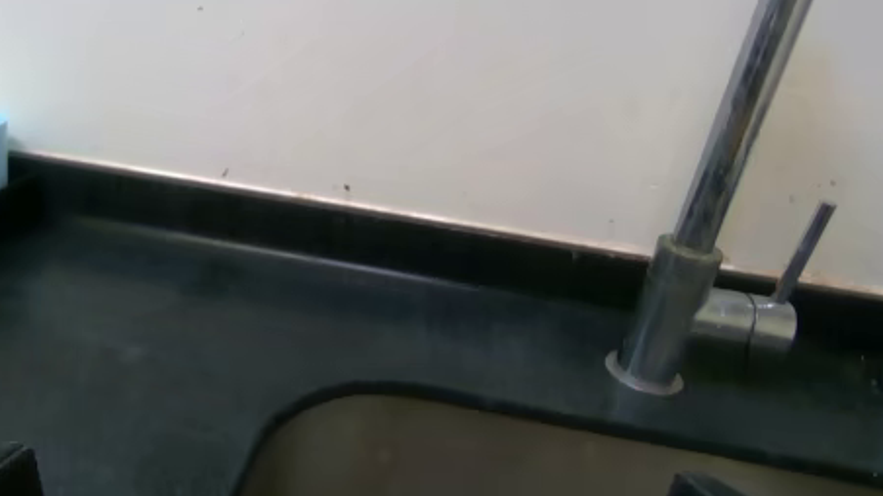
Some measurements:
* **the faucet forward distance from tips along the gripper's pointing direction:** 11 in
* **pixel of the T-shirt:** Not in the image
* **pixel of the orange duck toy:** No orange duck toy visible
